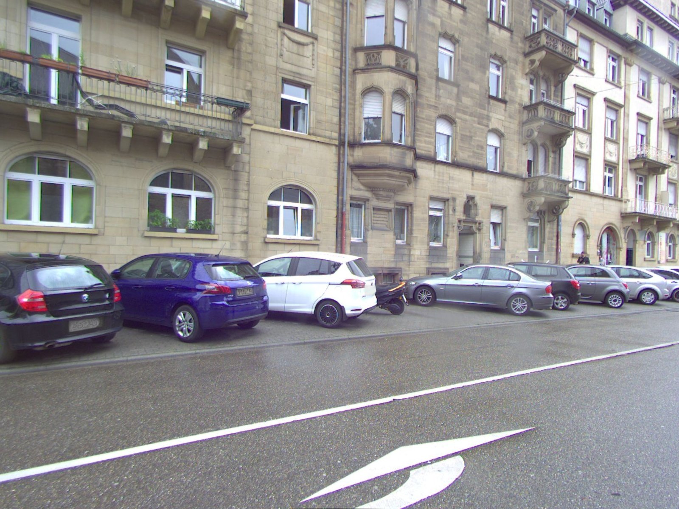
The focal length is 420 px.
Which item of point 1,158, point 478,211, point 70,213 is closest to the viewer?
point 1,158

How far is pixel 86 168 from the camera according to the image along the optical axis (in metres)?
11.5

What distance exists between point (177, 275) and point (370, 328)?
405 cm

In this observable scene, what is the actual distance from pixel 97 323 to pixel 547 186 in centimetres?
2201

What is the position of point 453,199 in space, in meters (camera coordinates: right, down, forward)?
(5.38, -2.50, 19.71)

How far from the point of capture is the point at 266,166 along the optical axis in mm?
14553

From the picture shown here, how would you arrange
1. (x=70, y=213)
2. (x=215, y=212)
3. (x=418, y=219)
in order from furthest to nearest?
(x=418, y=219), (x=215, y=212), (x=70, y=213)

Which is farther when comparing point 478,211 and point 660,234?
point 660,234

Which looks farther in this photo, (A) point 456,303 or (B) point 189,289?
(A) point 456,303

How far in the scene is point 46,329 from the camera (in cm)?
563

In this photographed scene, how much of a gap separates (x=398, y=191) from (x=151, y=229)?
10043mm

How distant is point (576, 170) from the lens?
25825 mm

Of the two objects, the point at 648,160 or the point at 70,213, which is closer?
the point at 70,213

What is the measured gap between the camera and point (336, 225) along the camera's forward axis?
638 inches

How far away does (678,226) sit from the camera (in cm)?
3361

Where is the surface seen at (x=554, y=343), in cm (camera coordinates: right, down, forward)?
(406, 162, 794)

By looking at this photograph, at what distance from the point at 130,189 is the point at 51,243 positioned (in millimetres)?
2392

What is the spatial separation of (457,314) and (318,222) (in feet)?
21.2

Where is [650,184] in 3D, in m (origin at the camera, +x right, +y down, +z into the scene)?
(22.86, -4.93, 30.96)

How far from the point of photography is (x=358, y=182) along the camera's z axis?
16.7m

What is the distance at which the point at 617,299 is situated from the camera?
1567 cm

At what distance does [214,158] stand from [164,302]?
6.94 m

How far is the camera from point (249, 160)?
46.8 feet
